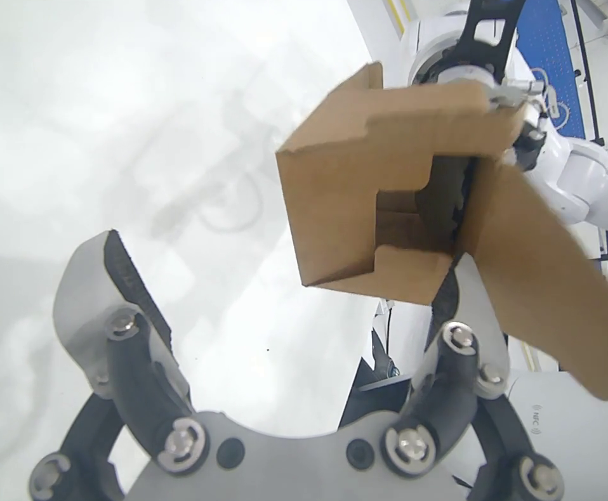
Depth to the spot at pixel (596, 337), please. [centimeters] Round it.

8 cm.

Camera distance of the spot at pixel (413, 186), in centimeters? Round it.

11 cm.

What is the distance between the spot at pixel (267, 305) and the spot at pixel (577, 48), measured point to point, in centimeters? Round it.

313 cm.

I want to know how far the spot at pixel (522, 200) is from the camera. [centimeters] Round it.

9 cm.

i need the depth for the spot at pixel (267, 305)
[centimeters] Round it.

32 cm.

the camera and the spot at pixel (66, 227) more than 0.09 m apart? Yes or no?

Yes.

